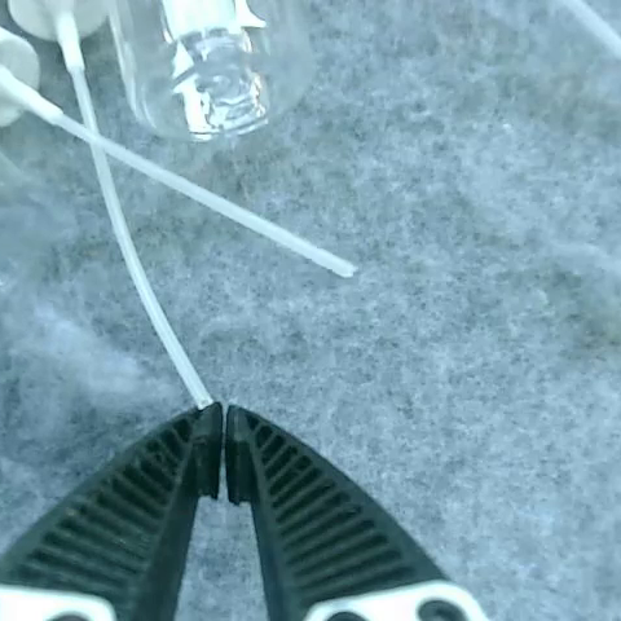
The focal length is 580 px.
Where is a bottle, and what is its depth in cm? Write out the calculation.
Location: (211, 67)
Opposite edges: (122, 70), (312, 70)
Size in pixels = 312 - 122 = 190 px
True size: about 4.9 cm
Depth = focal length * true size / size in pixels = 580 * 4.9 / 190 = 15.0 cm
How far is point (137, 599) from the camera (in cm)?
7.6
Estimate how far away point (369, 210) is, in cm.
14.6
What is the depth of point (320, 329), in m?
0.142
